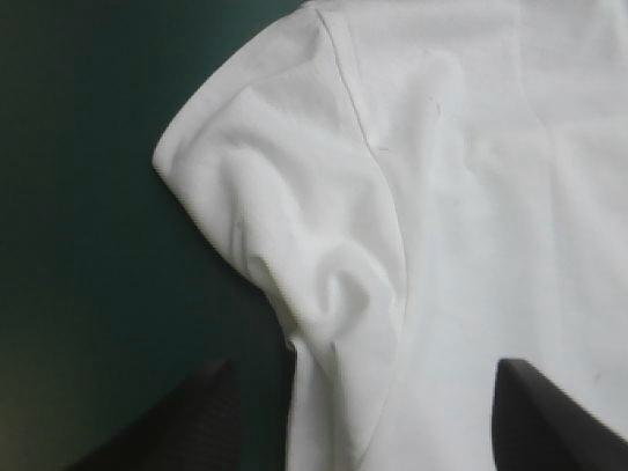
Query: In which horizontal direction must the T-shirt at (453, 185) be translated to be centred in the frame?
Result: Left
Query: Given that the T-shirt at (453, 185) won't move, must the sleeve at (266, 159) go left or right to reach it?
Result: Right
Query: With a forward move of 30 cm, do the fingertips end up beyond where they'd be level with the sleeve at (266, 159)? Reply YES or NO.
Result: YES
